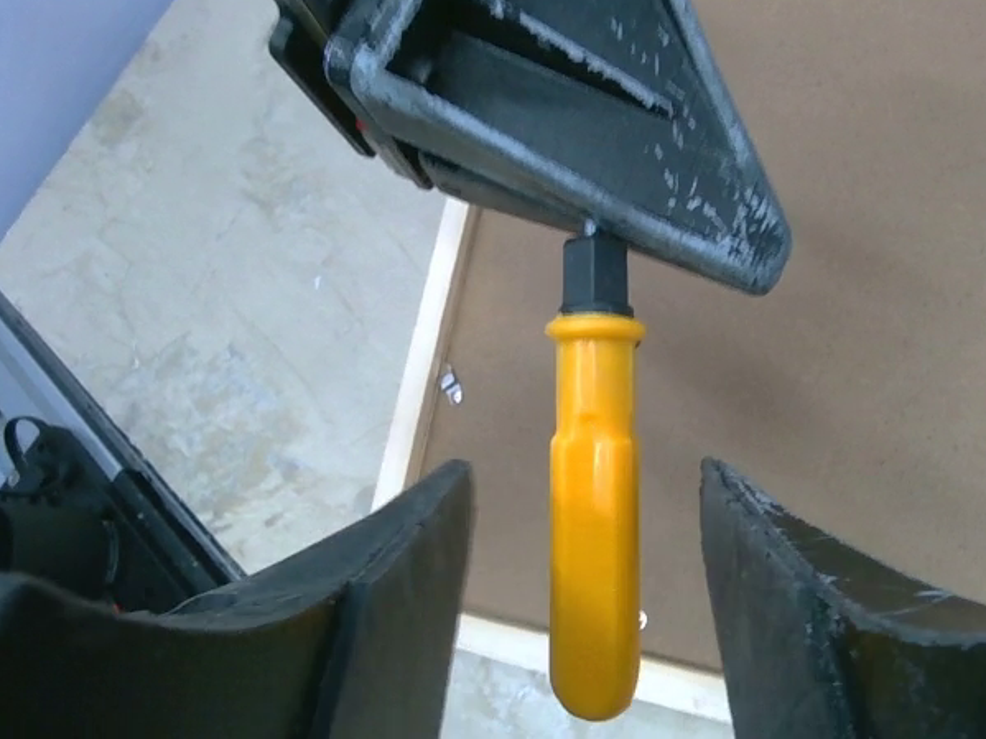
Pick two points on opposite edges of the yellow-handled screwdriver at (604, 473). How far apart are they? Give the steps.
Actual span ≈ 1.6 cm
Edge pixels: (552, 473), (637, 473)
Span in the image = 637 − 552 = 85 px
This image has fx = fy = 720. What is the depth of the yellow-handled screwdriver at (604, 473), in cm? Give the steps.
Depth = focal length × actual span / span in the image = 720 × 1.6 / 85 = 13.6 cm
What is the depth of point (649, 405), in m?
0.304
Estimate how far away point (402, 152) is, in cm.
14.8
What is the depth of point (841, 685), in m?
0.068
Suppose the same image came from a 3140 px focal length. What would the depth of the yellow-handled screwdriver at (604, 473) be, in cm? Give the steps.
Depth = focal length × actual span / span in the image = 3140 × 1.6 / 85 = 59.1 cm
